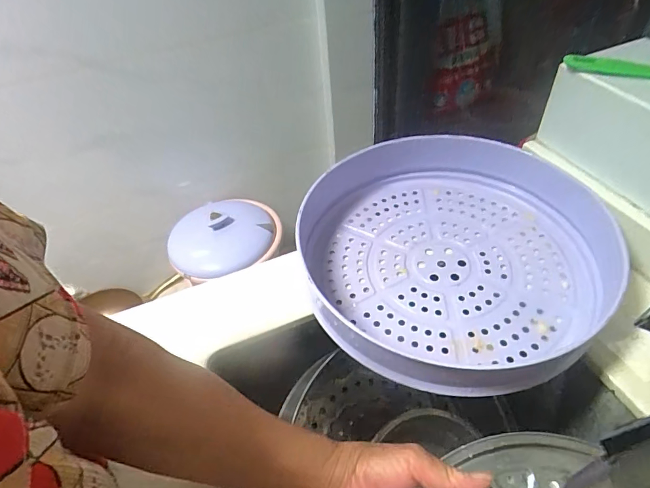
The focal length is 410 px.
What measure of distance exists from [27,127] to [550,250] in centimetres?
124.7

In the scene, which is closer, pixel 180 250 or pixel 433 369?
pixel 433 369

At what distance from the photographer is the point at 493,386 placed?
0.349 m

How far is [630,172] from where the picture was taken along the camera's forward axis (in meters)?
0.565

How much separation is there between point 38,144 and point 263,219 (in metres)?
0.636

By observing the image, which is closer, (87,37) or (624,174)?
(624,174)

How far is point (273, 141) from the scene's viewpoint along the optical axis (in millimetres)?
1058

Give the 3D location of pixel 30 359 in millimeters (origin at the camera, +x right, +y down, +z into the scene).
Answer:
(-143, 56, 201)

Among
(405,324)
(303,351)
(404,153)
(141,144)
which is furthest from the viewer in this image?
(141,144)

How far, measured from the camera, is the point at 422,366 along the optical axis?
1.157 feet

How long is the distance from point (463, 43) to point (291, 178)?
2.275 feet

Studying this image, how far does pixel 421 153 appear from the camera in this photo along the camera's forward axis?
1.791 ft

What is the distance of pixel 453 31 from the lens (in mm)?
1204

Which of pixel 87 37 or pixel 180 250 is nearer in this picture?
pixel 87 37

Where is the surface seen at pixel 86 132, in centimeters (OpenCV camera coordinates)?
(-63.1, -29.6, 109.4)

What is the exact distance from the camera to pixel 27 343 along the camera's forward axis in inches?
7.83

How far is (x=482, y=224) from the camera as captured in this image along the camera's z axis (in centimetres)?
51.5

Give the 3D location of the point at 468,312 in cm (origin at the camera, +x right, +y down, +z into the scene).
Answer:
(14.8, 7.0, 42.4)

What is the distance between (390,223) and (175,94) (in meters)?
0.688

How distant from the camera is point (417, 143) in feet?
1.765

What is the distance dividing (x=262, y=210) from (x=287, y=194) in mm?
87

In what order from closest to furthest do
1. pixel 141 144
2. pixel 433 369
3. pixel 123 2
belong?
pixel 433 369 → pixel 123 2 → pixel 141 144

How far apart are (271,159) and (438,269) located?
0.738m
